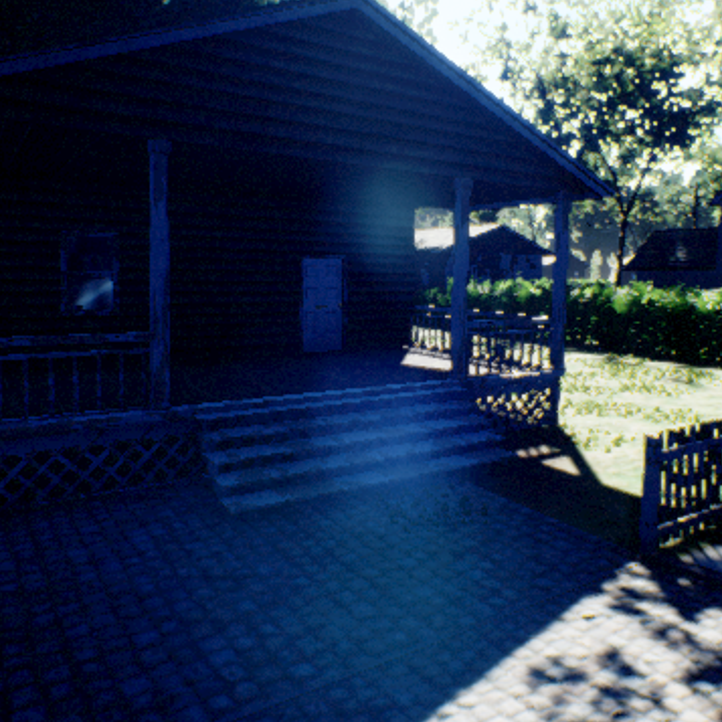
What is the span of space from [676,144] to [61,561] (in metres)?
50.2

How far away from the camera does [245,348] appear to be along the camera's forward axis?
1432 centimetres

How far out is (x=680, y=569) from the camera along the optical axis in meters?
6.32

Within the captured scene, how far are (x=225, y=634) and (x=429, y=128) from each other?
7.88m

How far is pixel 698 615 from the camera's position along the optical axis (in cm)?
552

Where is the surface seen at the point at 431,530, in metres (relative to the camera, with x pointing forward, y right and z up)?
(7.39, 0.82, -1.88)

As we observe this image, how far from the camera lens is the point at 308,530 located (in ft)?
24.3

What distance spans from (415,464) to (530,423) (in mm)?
3820

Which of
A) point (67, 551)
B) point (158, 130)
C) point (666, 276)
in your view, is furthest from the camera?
point (666, 276)

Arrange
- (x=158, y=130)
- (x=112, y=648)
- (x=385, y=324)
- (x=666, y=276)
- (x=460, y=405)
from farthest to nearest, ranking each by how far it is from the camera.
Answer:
(x=666, y=276) → (x=385, y=324) → (x=460, y=405) → (x=158, y=130) → (x=112, y=648)

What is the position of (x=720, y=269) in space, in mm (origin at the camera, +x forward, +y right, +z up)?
(33142, 19156, 4914)

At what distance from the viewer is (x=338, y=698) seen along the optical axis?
15.0 feet

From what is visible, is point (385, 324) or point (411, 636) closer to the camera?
point (411, 636)

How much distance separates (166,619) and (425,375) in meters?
7.31

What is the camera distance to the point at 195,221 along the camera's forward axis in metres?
13.4

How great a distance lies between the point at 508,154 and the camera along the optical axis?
11.0 metres

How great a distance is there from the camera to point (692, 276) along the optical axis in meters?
34.5

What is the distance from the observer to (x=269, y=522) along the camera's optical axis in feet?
25.0

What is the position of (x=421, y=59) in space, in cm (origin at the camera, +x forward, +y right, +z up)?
(930, 92, 451)

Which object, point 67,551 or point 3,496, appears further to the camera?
point 3,496

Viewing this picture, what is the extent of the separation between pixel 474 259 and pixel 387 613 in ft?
149

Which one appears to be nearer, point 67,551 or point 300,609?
point 300,609

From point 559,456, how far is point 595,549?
11.7 feet
